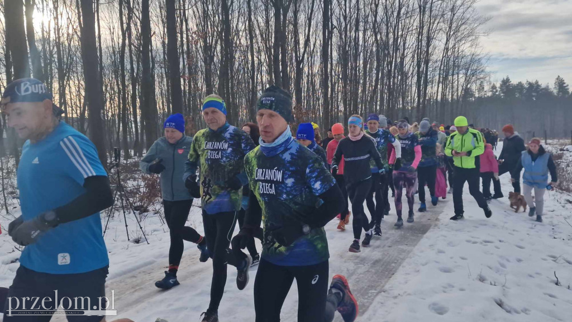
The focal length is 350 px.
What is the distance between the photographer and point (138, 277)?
17.6 ft

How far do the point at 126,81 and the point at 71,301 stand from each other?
31453 mm

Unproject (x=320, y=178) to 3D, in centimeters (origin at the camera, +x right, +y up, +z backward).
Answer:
(26, -13, -260)

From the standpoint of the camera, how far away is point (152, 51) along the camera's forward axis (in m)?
27.9

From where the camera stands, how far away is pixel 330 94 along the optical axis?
27.7 m

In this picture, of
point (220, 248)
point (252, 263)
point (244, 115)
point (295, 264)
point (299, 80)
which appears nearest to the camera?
point (295, 264)

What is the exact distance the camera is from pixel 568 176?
16031mm

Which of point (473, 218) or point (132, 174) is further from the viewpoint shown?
point (132, 174)

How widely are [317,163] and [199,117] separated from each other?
1555 inches

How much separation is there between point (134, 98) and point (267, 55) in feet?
33.2

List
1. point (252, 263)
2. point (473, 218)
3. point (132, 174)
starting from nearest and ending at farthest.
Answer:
point (252, 263), point (473, 218), point (132, 174)

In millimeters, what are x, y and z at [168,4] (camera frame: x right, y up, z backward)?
(-3560, 4767, -10680)

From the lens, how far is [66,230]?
2271 millimetres

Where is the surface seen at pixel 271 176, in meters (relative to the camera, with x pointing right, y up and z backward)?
(-0.11, -0.12, -2.70)

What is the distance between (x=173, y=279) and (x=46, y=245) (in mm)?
2883

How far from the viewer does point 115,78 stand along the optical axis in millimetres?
31984

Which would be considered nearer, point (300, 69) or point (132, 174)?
point (132, 174)

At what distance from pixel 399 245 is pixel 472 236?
169 centimetres

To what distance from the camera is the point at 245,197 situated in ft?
16.9

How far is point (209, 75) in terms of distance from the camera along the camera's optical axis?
21375 millimetres

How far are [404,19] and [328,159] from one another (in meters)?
25.4

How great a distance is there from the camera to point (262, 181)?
2.76 meters

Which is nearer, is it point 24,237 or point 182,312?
point 24,237
